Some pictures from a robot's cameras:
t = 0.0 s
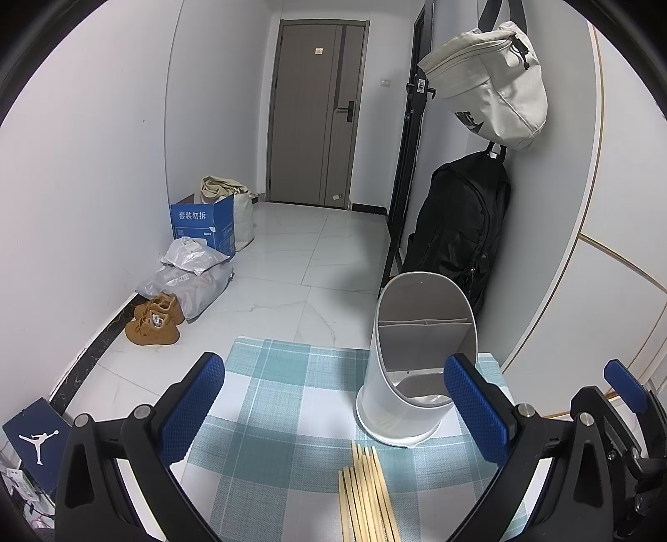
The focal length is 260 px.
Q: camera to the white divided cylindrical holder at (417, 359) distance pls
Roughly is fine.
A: 26 centimeters.
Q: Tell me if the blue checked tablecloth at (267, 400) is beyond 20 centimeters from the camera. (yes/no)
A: Yes.
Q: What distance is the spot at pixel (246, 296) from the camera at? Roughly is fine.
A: 116 centimeters.
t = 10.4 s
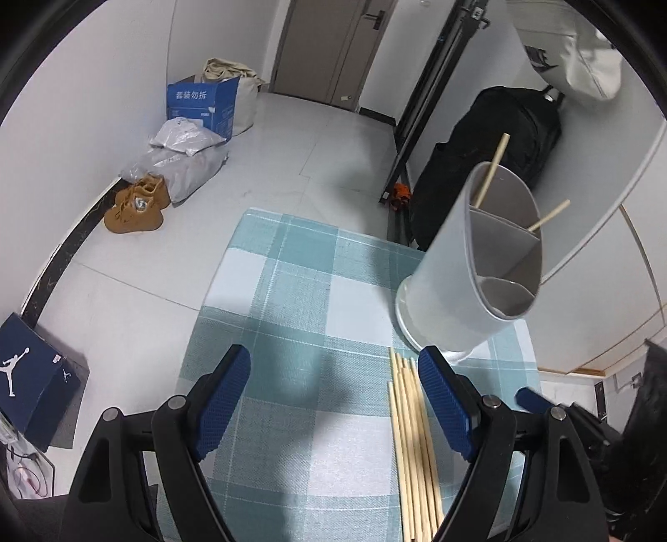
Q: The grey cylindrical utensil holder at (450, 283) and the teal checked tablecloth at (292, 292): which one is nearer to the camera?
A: The grey cylindrical utensil holder.
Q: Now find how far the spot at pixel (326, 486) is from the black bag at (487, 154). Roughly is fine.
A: 54 centimeters.
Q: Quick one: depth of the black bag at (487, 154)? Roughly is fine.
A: 37 centimeters.
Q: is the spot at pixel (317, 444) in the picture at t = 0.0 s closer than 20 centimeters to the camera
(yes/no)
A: No.
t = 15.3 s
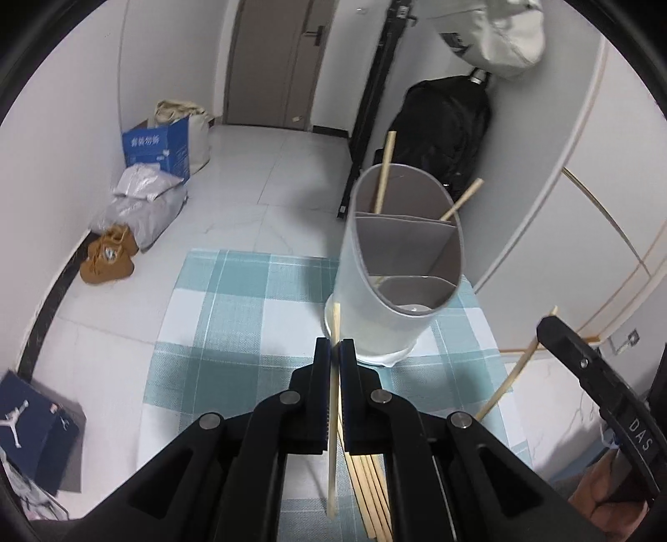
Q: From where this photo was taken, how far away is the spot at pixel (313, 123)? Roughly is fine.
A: 208 centimeters.
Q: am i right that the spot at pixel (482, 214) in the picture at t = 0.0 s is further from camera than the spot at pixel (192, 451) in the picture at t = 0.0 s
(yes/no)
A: Yes.
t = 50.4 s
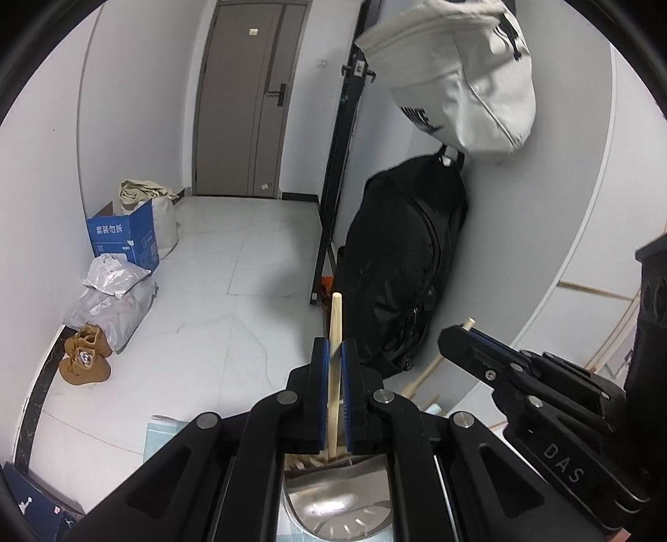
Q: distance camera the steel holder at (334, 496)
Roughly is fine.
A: 22 centimeters.
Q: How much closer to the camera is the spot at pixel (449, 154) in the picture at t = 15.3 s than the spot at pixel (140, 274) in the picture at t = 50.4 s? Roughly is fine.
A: 53 centimeters.
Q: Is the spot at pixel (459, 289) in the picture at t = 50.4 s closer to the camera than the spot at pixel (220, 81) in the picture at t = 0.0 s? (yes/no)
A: Yes.
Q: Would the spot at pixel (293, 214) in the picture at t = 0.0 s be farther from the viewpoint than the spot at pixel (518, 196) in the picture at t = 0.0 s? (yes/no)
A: Yes.
